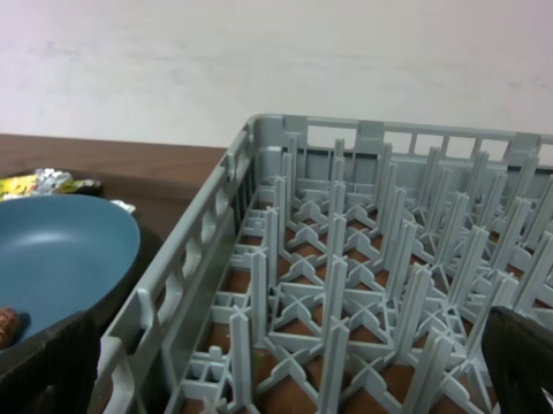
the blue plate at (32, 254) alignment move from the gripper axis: 25.2 centimetres left, 12.0 centimetres down
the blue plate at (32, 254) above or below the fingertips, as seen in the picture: above
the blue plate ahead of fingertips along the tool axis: 23.0 centimetres
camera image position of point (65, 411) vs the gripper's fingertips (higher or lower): lower
